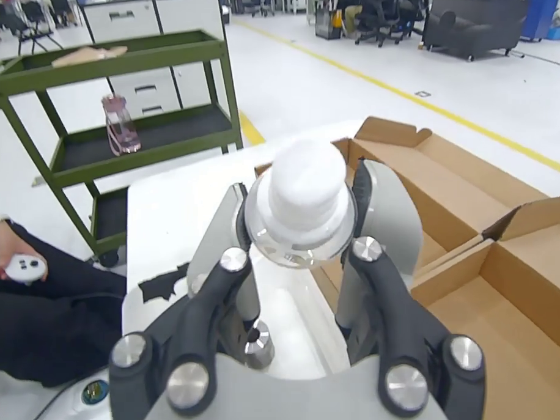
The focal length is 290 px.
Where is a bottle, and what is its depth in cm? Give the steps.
Pixel: (123, 139)
Endpoints: (110, 95), (127, 153)
Span in pixels = √((127 − 110)² + (153 − 95)²) = 60 px
Actual span ≈ 20.1 cm
Depth = focal length × actual span ÷ span in pixels = 290 × 20.1 ÷ 60 = 97.2 cm
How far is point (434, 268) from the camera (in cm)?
34.5
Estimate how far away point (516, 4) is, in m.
3.07
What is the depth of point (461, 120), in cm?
213.8
